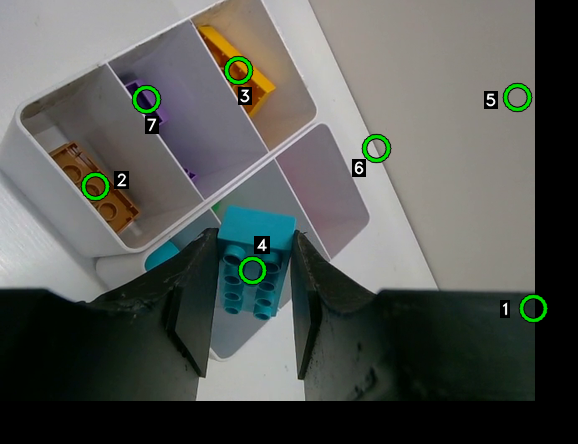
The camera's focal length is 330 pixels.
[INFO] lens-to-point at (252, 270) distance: 0.15 m.
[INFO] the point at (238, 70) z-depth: 0.23 m.
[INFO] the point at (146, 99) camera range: 0.21 m.
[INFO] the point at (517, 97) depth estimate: 0.49 m.
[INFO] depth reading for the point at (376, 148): 0.65 m.
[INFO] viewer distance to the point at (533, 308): 0.03 m.
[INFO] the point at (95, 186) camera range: 0.22 m.
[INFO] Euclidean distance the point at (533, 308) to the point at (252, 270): 0.12 m.
